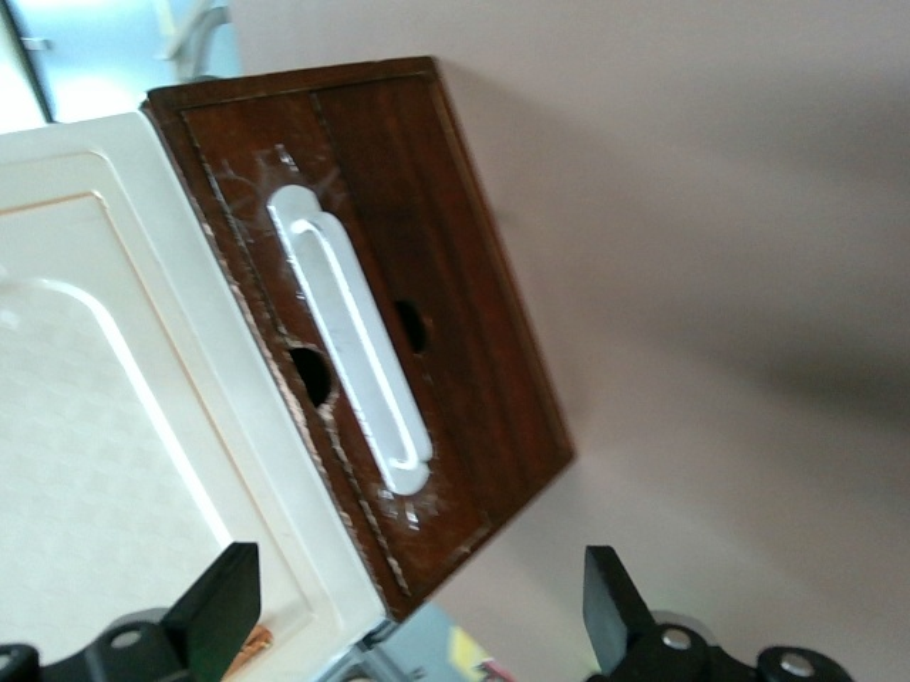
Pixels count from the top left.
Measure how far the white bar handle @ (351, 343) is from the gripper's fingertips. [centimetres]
Right now, the white bar handle @ (351, 343) is 19.5 centimeters from the gripper tips.
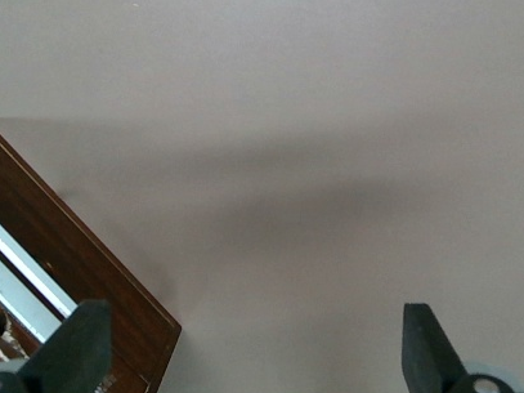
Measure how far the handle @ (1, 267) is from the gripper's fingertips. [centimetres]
Right now, the handle @ (1, 267) is 38.0 centimeters from the gripper tips.
